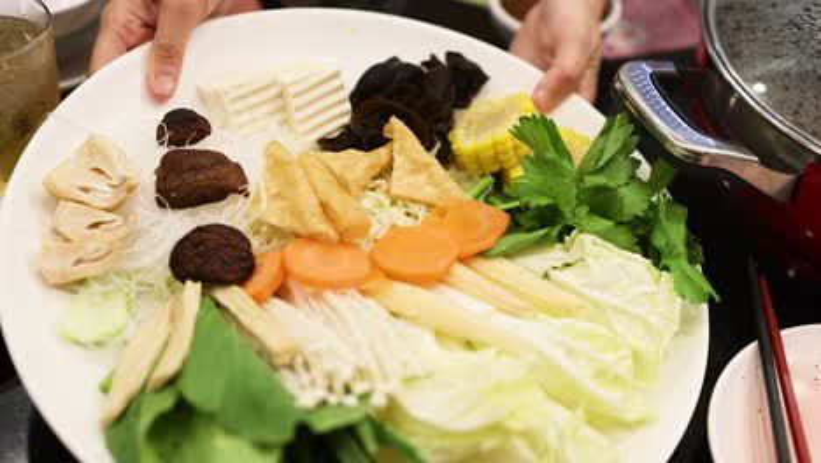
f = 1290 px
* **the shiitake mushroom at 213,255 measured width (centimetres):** 4
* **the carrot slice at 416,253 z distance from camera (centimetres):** 62
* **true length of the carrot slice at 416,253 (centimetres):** 4
